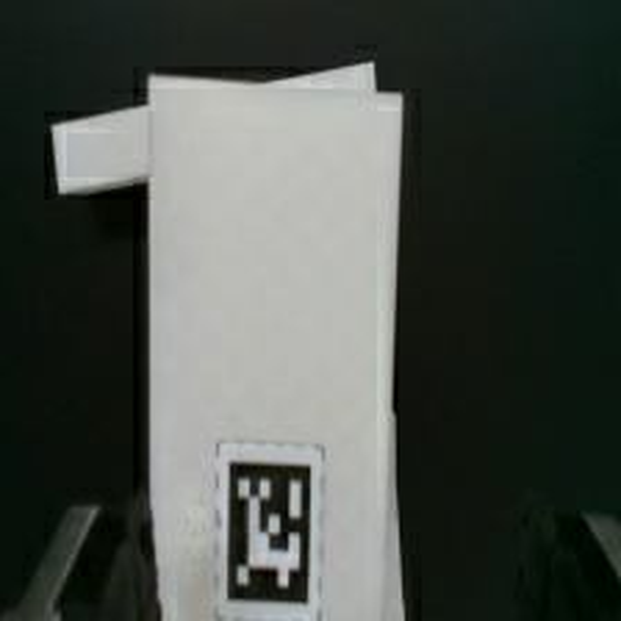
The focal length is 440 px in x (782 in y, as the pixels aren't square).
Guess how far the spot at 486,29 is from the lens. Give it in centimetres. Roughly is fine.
26 centimetres
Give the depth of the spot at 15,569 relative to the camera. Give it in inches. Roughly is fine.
11 inches
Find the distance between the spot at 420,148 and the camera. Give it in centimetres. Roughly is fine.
26 centimetres
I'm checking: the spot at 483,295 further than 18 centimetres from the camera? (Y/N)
Y
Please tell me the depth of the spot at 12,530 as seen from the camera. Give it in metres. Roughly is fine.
0.28 metres
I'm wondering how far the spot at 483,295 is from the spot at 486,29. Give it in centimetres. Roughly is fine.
9 centimetres
